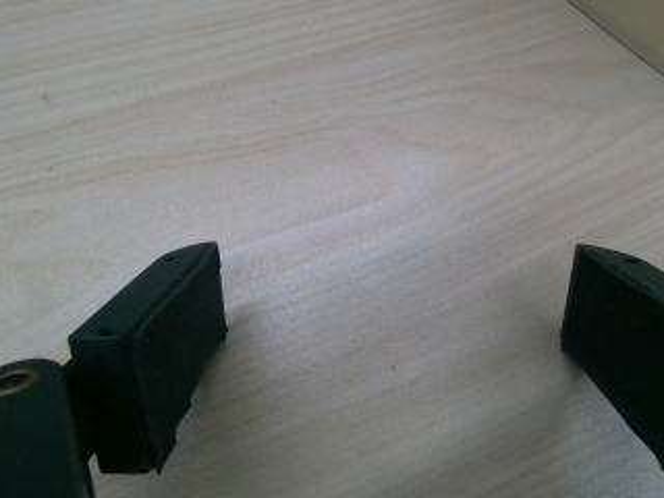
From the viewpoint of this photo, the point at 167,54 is 15.9 centimeters away.
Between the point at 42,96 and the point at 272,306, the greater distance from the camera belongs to the point at 42,96.
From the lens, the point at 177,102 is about 14.8 centimeters away.
